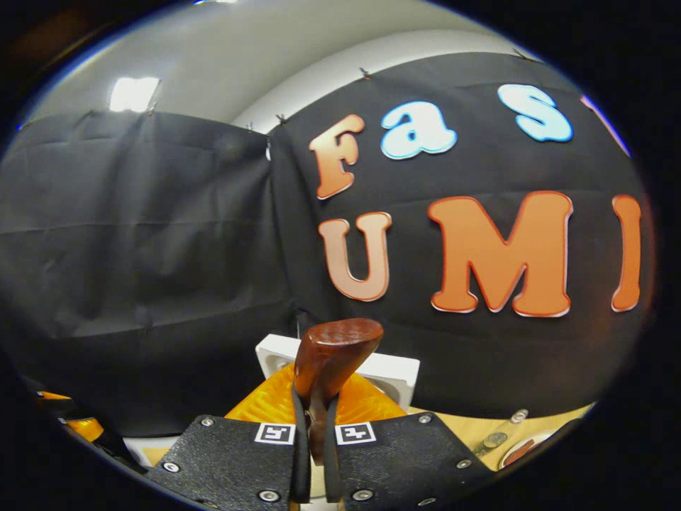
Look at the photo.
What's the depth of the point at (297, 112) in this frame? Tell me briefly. Depth: 91.9cm.
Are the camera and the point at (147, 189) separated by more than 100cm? no
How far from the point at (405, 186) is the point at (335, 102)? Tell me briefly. It comes to 56.3cm.
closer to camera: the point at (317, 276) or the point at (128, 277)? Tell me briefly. the point at (128, 277)
